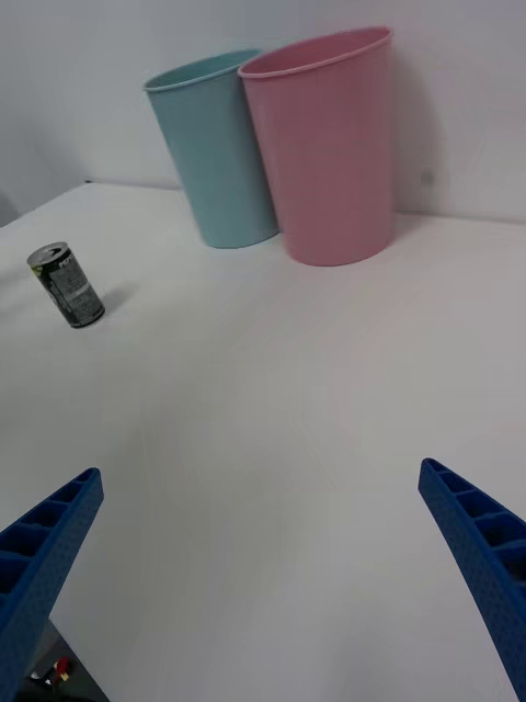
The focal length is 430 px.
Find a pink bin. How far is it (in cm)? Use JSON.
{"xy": [327, 144], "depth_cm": 44.4}
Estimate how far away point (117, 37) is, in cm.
72.8
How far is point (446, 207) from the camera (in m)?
0.56
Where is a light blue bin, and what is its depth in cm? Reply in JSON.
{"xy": [215, 148], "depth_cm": 54.6}
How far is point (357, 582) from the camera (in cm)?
26.9
